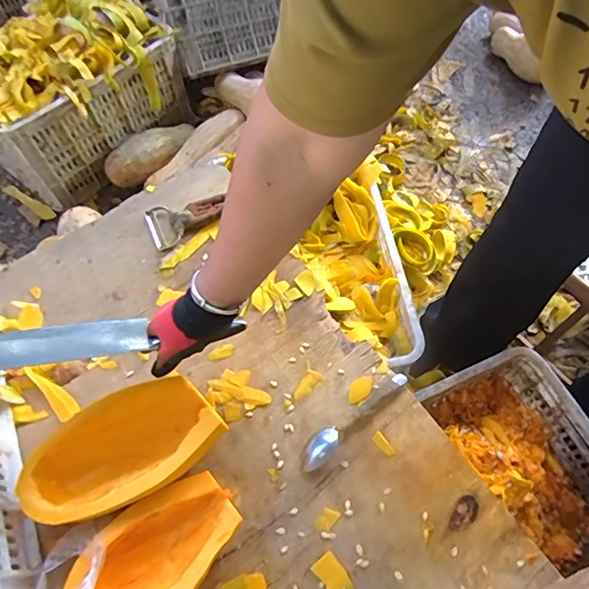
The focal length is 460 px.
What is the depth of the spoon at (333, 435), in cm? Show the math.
Edge pixels: (301, 470), (402, 373)
Physical span parallel to the image plane: about 20.7 cm
Span in the image = sqrt((402 - 301)^2 + (470 - 373)^2) = 140 px
Distance from the camera = focal length * physical span / span in the image = 460 * 20.7 / 140 = 68.0 cm
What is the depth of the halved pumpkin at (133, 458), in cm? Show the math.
Edge pixels: (18, 500), (209, 404)
Physical span parallel to the image plane: about 28.9 cm
Span in the image = sqrt((209 - 18)^2 + (500 - 404)^2) = 214 px
Distance from the camera = focal length * physical span / span in the image = 460 * 28.9 / 214 = 62.1 cm
